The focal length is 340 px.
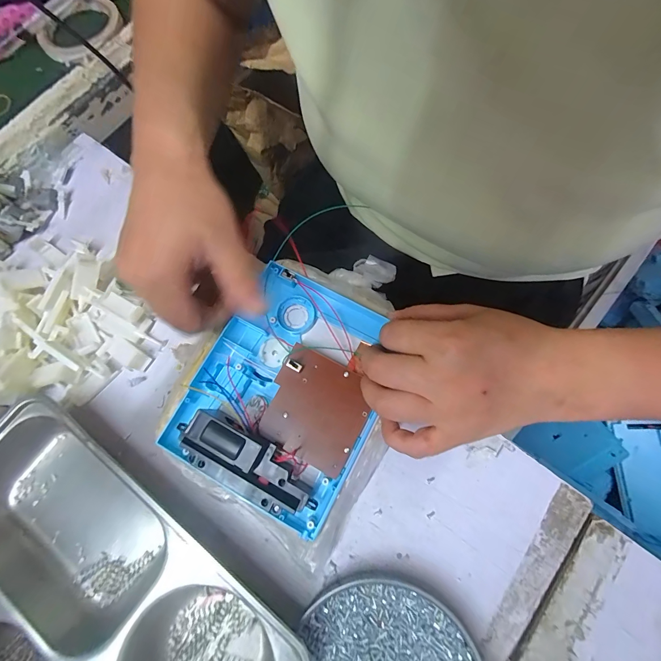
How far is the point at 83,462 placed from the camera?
27.9 centimetres

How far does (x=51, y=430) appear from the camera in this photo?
0.899 feet

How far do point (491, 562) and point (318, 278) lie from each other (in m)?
0.257

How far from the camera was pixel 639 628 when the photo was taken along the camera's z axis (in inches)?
9.12

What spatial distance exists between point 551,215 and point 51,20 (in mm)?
581

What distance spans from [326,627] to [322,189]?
407mm

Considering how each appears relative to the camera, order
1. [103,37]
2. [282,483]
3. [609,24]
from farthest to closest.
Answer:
[103,37] → [282,483] → [609,24]

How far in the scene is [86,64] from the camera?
0.377 metres

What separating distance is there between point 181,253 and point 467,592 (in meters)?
0.309

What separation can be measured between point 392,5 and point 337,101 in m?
0.053

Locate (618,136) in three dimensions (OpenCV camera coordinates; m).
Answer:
(0.132, -0.089, 0.155)

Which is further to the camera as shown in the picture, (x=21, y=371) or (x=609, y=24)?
(x=21, y=371)

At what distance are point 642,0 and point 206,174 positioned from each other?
0.712 ft

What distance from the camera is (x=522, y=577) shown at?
0.826 feet

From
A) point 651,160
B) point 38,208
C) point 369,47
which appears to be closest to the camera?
point 651,160

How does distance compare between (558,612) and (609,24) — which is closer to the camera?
(609,24)

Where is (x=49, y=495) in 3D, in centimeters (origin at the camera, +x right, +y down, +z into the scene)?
(-22.8, 13.4, 27.3)

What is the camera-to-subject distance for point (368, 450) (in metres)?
0.243

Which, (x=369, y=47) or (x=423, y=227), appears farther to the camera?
(x=423, y=227)

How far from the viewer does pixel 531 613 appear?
24.3 centimetres

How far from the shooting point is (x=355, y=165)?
23.9 cm

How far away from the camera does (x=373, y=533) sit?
0.262 m

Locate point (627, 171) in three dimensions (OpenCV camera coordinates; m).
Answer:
(0.145, -0.078, 0.165)
